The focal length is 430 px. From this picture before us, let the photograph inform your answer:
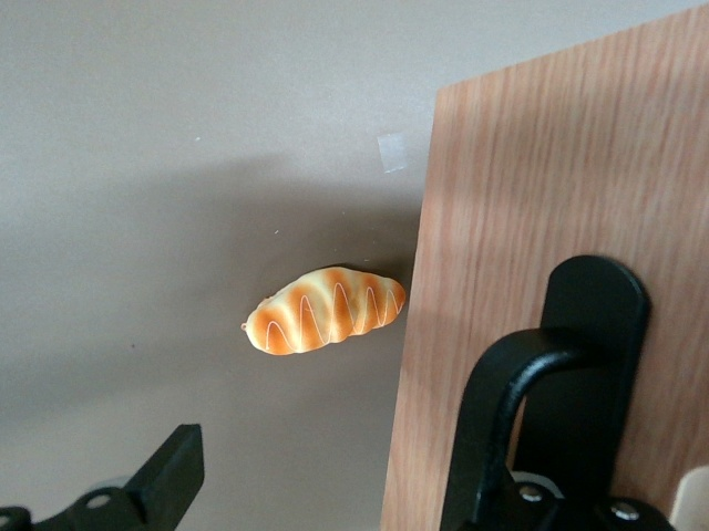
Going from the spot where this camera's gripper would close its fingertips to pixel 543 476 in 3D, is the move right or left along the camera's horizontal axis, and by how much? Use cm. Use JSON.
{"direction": "right", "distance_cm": 6.5}

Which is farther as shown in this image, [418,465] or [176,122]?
[176,122]

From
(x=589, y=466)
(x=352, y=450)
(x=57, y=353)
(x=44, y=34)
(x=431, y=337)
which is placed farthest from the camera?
(x=352, y=450)

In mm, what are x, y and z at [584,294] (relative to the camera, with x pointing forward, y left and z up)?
(114, -61, -6)

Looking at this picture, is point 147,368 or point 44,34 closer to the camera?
point 44,34

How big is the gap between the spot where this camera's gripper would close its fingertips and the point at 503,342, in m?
0.079

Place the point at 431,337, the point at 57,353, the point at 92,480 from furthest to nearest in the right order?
1. the point at 92,480
2. the point at 57,353
3. the point at 431,337

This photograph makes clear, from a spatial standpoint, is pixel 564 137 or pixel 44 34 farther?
pixel 44 34

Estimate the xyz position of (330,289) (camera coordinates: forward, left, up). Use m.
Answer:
(0.332, 0.021, -0.014)

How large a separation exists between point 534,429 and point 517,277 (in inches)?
1.86

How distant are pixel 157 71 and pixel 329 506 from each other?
15.92 inches

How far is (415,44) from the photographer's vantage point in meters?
0.355

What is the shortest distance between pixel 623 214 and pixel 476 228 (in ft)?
0.183

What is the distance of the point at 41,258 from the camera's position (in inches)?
11.58

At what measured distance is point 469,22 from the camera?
36.8 centimetres

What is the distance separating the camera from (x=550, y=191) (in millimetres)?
132

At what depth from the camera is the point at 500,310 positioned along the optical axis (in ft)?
0.483

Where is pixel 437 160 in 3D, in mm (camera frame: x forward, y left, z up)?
(186, -34, 48)

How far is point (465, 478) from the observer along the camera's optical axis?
11.2 cm

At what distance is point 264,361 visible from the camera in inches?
14.39

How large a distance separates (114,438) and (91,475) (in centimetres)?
3.3

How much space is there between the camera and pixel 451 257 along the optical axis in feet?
0.567

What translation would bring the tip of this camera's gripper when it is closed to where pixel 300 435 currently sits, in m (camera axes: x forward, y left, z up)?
(0.228, 0.040, -0.097)

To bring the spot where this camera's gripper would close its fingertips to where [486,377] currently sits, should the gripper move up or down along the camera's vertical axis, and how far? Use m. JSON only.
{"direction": "up", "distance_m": 0.025}

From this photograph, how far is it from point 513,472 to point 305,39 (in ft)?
1.051

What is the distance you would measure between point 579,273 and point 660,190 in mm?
27

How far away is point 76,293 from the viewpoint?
0.306 metres
